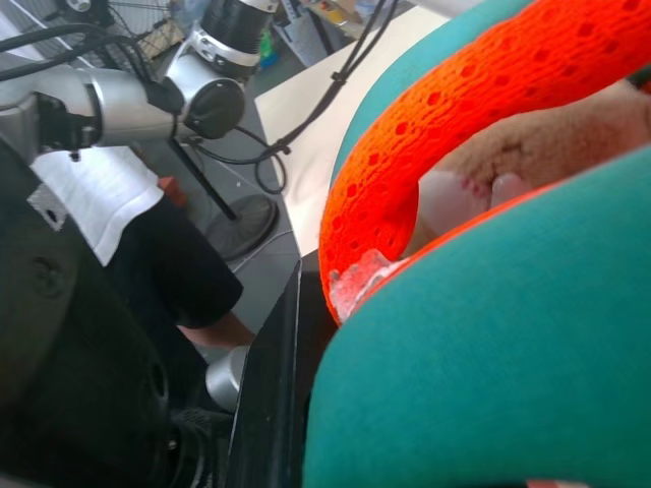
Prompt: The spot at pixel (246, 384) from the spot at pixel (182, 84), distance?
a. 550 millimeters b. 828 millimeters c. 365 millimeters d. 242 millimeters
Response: c

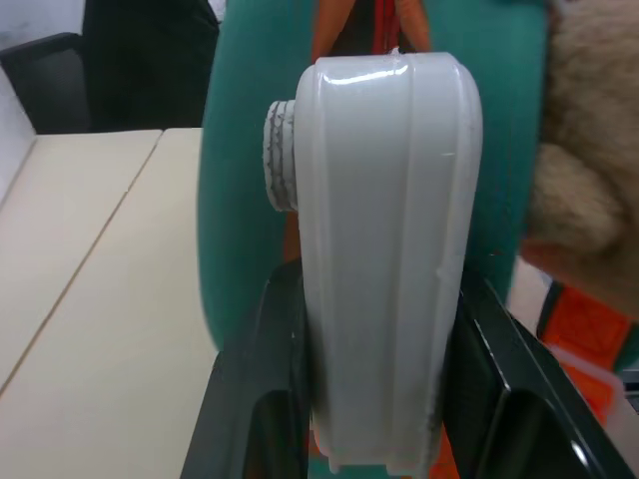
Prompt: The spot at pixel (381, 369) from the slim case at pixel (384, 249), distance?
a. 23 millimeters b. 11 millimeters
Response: a

